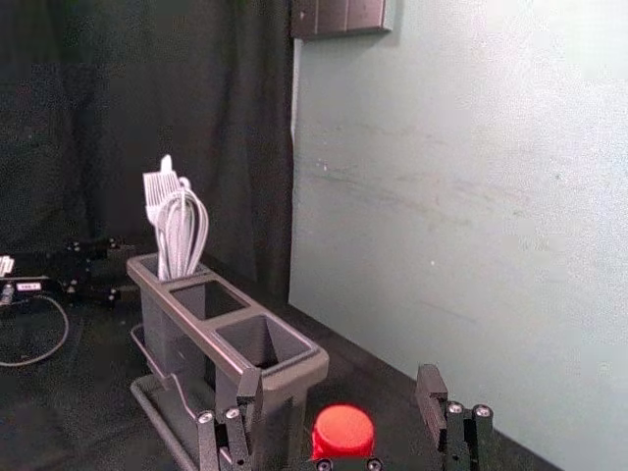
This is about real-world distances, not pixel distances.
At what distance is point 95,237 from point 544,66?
936 mm

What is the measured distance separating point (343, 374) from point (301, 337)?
243 millimetres

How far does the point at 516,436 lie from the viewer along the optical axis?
714 mm

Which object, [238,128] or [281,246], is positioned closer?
[238,128]

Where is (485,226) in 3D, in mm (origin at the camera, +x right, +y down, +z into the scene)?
(306, -18, 687)

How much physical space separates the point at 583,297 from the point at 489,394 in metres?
0.267

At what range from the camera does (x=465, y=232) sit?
0.716 meters

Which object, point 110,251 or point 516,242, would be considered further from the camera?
point 516,242

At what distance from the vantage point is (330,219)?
3.153 ft

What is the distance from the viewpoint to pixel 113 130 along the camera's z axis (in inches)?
32.77

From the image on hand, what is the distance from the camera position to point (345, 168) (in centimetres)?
89.6

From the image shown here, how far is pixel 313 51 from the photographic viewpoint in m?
0.904

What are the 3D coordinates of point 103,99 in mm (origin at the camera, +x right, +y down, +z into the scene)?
(-439, -287, 802)

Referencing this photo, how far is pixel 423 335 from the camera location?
32.40 inches

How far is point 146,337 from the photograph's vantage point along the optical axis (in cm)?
39.4

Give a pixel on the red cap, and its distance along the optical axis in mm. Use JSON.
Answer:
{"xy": [341, 431], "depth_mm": 191}

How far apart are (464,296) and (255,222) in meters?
0.566

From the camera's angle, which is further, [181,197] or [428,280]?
[428,280]
